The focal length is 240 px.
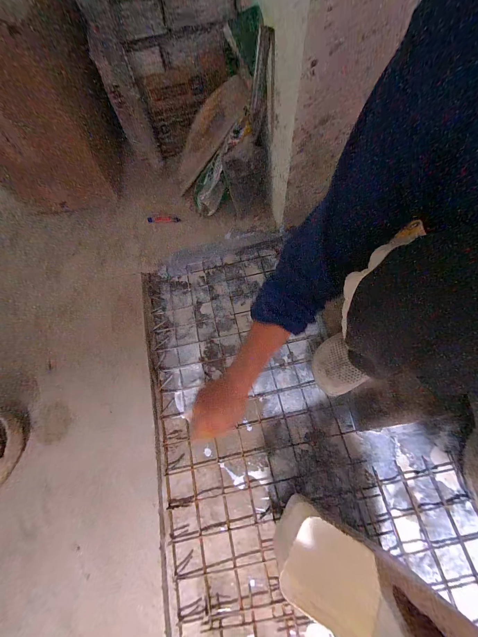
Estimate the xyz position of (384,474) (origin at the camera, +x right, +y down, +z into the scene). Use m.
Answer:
(0.300, 0.321, 0.490)

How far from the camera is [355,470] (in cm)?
49.3

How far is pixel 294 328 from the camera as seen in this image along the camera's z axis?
60.6 cm

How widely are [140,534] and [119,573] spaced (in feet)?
0.210

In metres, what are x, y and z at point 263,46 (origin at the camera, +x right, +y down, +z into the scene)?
(0.046, -0.507, 0.444)

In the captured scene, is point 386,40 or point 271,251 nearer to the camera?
point 386,40

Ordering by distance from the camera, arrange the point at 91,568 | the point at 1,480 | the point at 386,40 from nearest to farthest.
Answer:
the point at 386,40
the point at 91,568
the point at 1,480

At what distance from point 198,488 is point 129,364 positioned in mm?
322

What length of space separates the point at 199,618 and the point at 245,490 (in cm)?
20.5

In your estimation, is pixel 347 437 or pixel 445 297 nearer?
pixel 445 297

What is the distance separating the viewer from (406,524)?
1.511 feet

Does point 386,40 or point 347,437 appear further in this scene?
point 347,437

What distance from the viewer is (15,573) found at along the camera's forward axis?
45.7 cm

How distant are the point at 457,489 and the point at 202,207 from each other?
35.71 inches

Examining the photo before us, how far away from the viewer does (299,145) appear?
0.480 m

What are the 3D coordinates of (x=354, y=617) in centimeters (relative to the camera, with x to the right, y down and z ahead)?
(15.2, 39.5, 31.4)

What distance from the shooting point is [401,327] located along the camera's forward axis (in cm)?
46.6

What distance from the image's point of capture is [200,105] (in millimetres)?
608

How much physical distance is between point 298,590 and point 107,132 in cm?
103.3

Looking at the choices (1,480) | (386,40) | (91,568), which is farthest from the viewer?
(1,480)

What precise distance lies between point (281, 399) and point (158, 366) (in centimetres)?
31.2

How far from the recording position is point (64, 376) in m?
0.586

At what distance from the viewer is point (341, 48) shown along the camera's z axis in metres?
0.354
